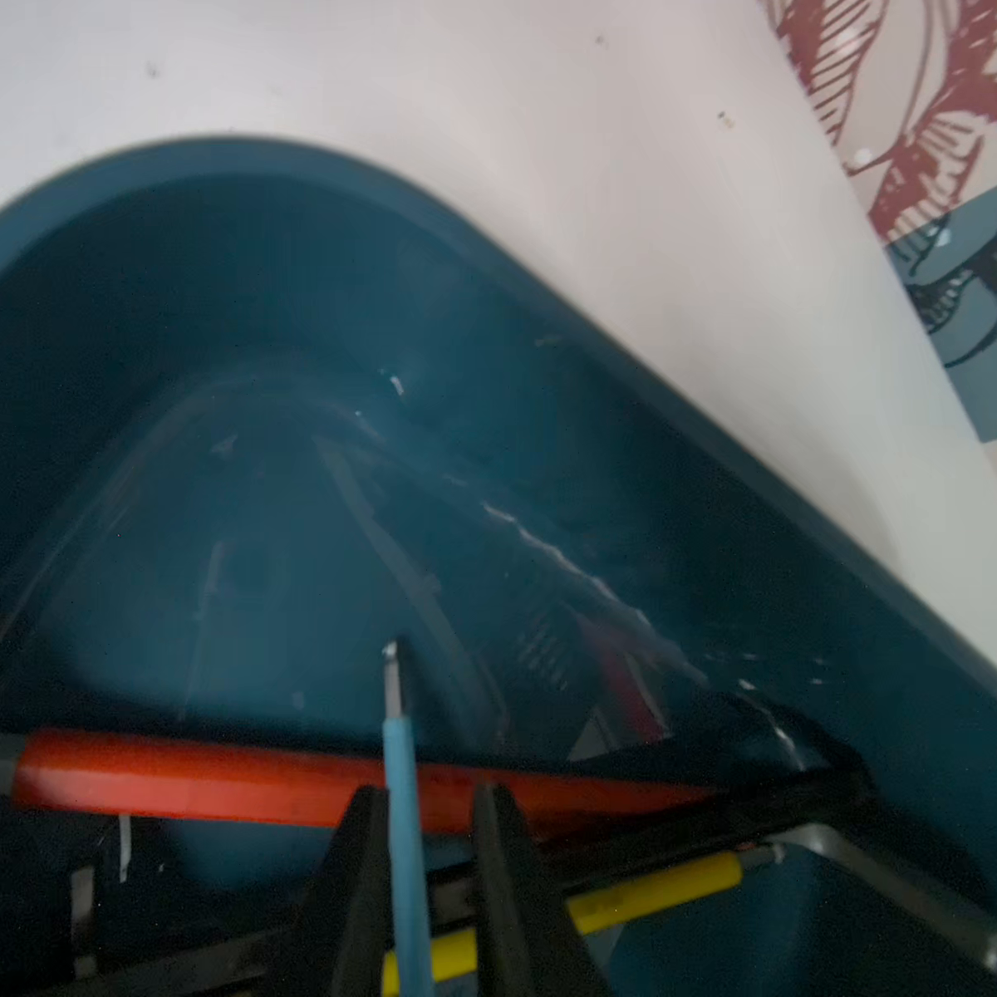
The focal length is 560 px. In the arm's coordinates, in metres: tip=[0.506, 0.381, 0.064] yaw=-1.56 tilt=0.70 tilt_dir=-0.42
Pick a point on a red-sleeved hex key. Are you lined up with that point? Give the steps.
Red-sleeved hex key: at (231, 775)
Going straight down, the gripper lands at: (420, 804)
Gap right in the image: about -0.031 m
Gap up in the image: about -0.001 m
Image right, in the arm's axes = (cos(yaw), sin(yaw)) = (cos(-1.56), sin(-1.56)) = (0.011, -1.000)
Image up, in the arm's axes = (-sin(yaw), cos(yaw)) = (1.000, 0.011)
Move = gap right * image right + gap up * image up = -0.031 * (0.011, -1.000) + (-0.001) * (1.000, 0.011) = (-0.001, 0.031) m
Goal = tip + move = (0.506, 0.381) + (-0.001, 0.031) = (0.505, 0.412) m
Length of the move = sqrt((-0.001)^2 + 0.031^2) = 0.031 m
Lined up (within 0.02 m)? 0.031 >= 0.02, so no
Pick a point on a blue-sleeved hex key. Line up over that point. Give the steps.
Blue-sleeved hex key: at (402, 769)
Going straight down, the gripper lands at: (420, 804)
Gap right in the image: about -0.001 m
Gap up in the image: about 0.003 m
Image right, in the arm's axes = (cos(yaw), sin(yaw)) = (cos(-1.56), sin(-1.56)) = (0.011, -1.000)
Image up, in the arm's axes = (-sin(yaw), cos(yaw)) = (1.000, 0.011)
Move = gap right * image right + gap up * image up = -0.001 * (0.011, -1.000) + 0.003 * (1.000, 0.011) = (0.003, 0.001) m
Goal = tip + move = (0.506, 0.381) + (0.003, 0.001) = (0.509, 0.382) m
Length of the move = sqrt(0.003^2 + 0.001^2) = 0.003 m
Lined up to begin with (within 0.02 m)? 0.003 < 0.02, so yes
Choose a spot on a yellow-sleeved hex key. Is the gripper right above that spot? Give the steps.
Yellow-sleeved hex key: at (645, 888)
Going straight down, the gripper lands at: (420, 804)
Gap right in the image: about 0.065 m
Gap up in the image: about -0.031 m
Image right, in the arm's axes = (cos(yaw), sin(yaw)) = (cos(-1.56), sin(-1.56)) = (0.011, -1.000)
Image up, in the arm's axes = (-sin(yaw), cos(yaw)) = (1.000, 0.011)
Move = gap right * image right + gap up * image up = 0.065 * (0.011, -1.000) + (-0.031) * (1.000, 0.011) = (-0.030, -0.065) m
Goal = tip + move = (0.506, 0.381) + (-0.030, -0.065) = (0.476, 0.316) m
Length of the move = sqrt((-0.030)^2 + (-0.065)^2) = 0.072 m
Lined up (within 0.02 m)? 0.072 >= 0.02, so no
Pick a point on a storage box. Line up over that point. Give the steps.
Storage box: at (231, 159)
Going straight down, the gripper lands at: (420, 804)
Gap right in the image: about -0.037 m
Gap up in the image: about 0.089 m
Image right, in the arm's axes = (cos(yaw), sin(yaw)) = (cos(-1.56), sin(-1.56)) = (0.011, -1.000)
Image up, in the arm's axes = (-sin(yaw), cos(yaw)) = (1.000, 0.011)
Move = gap right * image right + gap up * image up = -0.037 * (0.011, -1.000) + 0.089 * (1.000, 0.011) = (0.089, 0.038) m
Goal = tip + move = (0.506, 0.381) + (0.089, 0.038) = (0.595, 0.419) m
Length of the move = sqrt(0.089^2 + 0.038^2) = 0.097 m
Lined up to begin with (within 0.02 m)? 0.097 >= 0.02, so no
